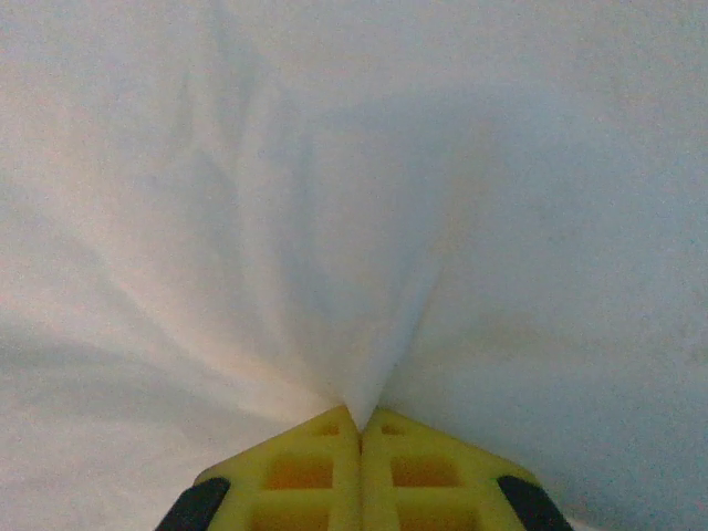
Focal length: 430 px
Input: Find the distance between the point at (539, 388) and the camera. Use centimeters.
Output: Around 8.8 cm
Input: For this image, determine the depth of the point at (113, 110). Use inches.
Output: Around 3.4 in
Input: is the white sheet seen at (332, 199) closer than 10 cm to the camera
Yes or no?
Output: Yes
